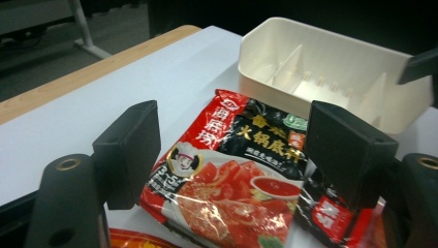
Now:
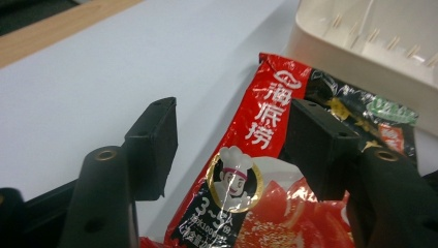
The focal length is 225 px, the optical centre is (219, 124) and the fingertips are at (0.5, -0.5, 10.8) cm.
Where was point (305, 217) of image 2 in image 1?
[226, 181]
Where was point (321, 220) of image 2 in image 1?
[236, 183]
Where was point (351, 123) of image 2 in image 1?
[265, 129]
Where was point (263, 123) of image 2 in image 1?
[209, 130]
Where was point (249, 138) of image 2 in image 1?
[198, 139]
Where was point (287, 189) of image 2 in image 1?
[218, 167]
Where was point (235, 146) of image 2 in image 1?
[188, 142]
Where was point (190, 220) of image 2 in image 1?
[154, 177]
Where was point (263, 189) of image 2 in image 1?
[202, 166]
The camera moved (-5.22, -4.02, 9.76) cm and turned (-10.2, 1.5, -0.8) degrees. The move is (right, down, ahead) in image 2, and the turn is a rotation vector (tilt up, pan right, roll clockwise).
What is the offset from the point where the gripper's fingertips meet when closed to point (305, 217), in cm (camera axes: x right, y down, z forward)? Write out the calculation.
Match in image 1: (226, 181)
Lens distortion: small
Corrected for the turn = (226, 181) rotated by (10.2, -1.5, 0.8) degrees = (219, 140)
Shift in x = 219 - 305 = -86 px
Pixels from centre = 219 - 219 = 0 px
Depth = (focal length * move right - pixels from centre * move ahead) / shift = (225 * (-5.22) - 0 * 9.76) / (-86) = (-1174.5 - 0) / (-86) = -1174.5 / (-86) = 13.7 cm
Right of the camera = (x - centre x) * depth / focal length = (305 - 219) * 13.7 / 225 = 5.2 cm
Down from the camera = (y - centre y) * depth / focal length = (217 - 124) * 13.7 / 225 = 5.7 cm
Offset = (right, down, depth) - fingertips = (5.2, 5.7, 13.7) - (0.5, -0.5, 10.8) = (4.7, 6.2, 2.9) cm
Is that point where the fingertips would close? no
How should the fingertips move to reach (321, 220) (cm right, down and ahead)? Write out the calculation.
Match in image 1: (236, 183)
Lens distortion: small
Corrected for the turn = (236, 183) rotated by (10.2, -1.5, 0.8) degrees = (229, 142)
Shift in x = 229 - 321 = -92 px
Pixels from centre = 229 - 219 = 10 px
Depth = (focal length * move right - pixels from centre * move ahead) / shift = (225 * (-5.22) - 10 * 9.76) / (-92) = (-1174.5 - 97.6) / (-92) = -1272.1 / (-92) = 13.8 cm
Right of the camera ≈ 6.4 cm
Down from the camera ≈ 6.0 cm
Offset = (right, down, depth) - fingertips = (6.4, 6.0, 13.8) - (0.5, -0.5, 10.8) = (5.9, 6.5, 3.0) cm
Is that point where the fingertips would close? no
